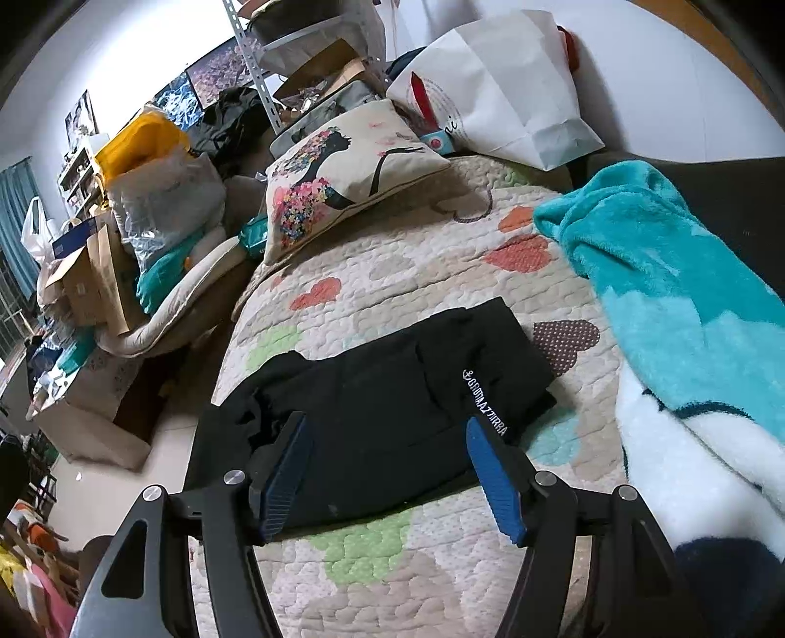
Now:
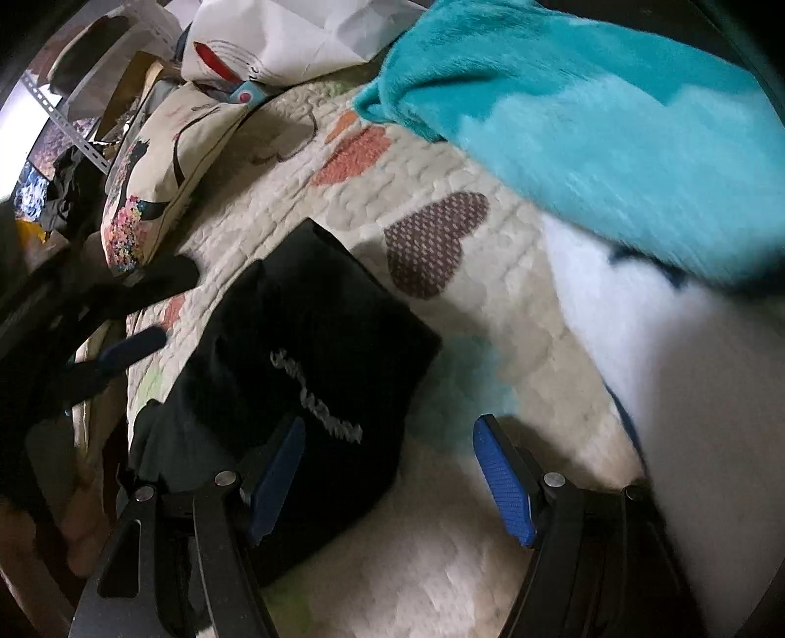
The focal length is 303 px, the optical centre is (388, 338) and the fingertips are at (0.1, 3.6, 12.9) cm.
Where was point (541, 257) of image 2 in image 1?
[616, 379]
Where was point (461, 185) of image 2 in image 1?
[588, 317]
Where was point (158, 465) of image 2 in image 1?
[295, 404]
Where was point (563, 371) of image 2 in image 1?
[607, 439]
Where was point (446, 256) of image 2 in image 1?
[567, 358]
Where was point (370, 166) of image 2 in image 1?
[533, 271]
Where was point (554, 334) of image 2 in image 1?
[608, 420]
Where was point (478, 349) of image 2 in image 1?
[568, 415]
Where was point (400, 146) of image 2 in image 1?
[557, 266]
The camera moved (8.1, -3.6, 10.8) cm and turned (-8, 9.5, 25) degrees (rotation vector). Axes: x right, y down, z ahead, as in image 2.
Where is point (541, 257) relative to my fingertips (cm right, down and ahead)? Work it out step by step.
Same point in image 1: (616, 379)
Lens distortion: too large to triangulate
Estimated depth ≈ 14.2 cm
Right of the camera ≈ 8.1 cm
Down from the camera ≈ -4.3 cm
Offset = (right, down, depth) - fingertips = (8.1, -4.3, 14.2) - (0.1, 3.6, 12.9) = (8.0, -7.9, 1.3) cm
Between the fingers? no
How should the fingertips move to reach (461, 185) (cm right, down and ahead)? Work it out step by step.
Same point in image 1: (588, 317)
Lens distortion: too large to triangulate
Estimated depth ≈ 18.5 cm
Right of the camera ≈ 5.1 cm
Down from the camera ≈ -10.5 cm
Offset = (right, down, depth) - fingertips = (5.1, -10.5, 18.5) - (0.1, 3.6, 12.9) = (5.0, -14.1, 5.6) cm
Between the fingers? no
